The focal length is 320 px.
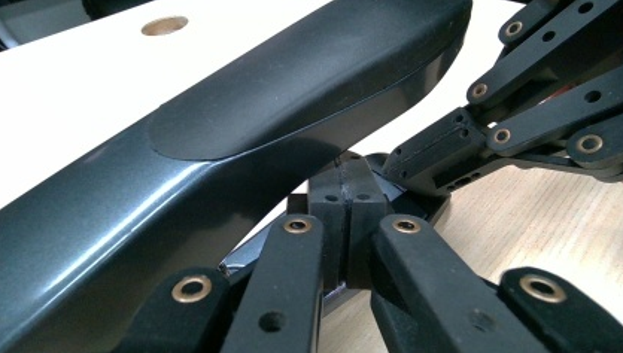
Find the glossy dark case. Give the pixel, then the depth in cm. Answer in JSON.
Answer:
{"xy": [242, 140], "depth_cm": 8.0}

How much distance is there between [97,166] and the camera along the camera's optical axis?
84 millimetres

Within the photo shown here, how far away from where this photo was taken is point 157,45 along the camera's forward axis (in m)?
0.30

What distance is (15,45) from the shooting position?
1.20 m

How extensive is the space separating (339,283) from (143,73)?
0.850ft

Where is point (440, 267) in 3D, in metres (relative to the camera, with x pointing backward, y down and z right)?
(-0.062, 0.017, 0.025)

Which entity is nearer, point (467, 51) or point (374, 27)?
point (374, 27)

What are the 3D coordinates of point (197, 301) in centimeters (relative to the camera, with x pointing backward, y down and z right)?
(-5.6, 2.2, -2.0)

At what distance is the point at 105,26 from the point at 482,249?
16.12 inches

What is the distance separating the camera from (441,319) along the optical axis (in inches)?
1.96

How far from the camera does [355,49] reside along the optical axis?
0.09 metres

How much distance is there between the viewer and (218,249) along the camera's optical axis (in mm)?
81

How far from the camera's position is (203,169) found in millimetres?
78

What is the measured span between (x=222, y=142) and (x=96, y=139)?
18.0 centimetres

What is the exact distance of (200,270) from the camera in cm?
6.4

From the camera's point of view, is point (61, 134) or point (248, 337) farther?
point (61, 134)

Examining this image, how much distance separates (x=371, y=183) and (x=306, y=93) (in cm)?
3.1

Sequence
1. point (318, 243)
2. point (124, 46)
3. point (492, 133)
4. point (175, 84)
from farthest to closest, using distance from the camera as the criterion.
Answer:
point (124, 46)
point (175, 84)
point (492, 133)
point (318, 243)
